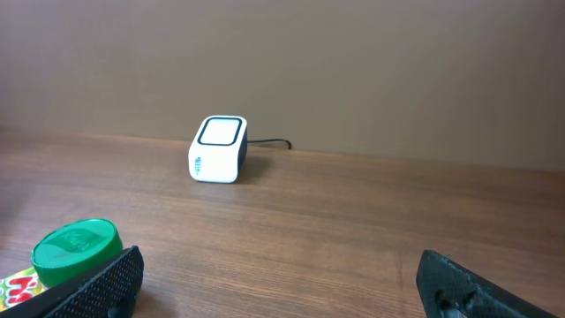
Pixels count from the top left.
Measured from the camera, the farther of the spot at (324, 38) and the spot at (211, 91) is the spot at (211, 91).
The distance between the lens and the spot at (507, 68) is 49.4 centimeters.
The spot at (37, 90) has a depth from the camera of 72.5 centimeters.
From the camera's viewpoint, the closer of the spot at (64, 288) and the spot at (126, 69) is the spot at (64, 288).
Looking through the camera, the spot at (501, 231) is about 39.4 centimeters away.
The segment joining the spot at (501, 231) and the spot at (324, 38) has a length of 42.1 centimeters.
